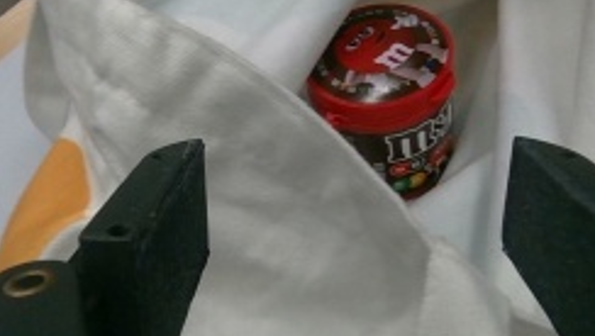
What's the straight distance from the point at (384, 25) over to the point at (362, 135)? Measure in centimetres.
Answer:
5.0
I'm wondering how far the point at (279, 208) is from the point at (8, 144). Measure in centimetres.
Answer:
27.0
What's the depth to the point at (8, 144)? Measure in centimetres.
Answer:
35.0
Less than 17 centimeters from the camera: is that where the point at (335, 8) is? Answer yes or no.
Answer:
No
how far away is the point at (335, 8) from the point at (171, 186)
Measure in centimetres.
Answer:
15.9
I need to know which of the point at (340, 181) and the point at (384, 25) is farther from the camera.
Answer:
point at (384, 25)
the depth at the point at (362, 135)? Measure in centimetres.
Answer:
21.9
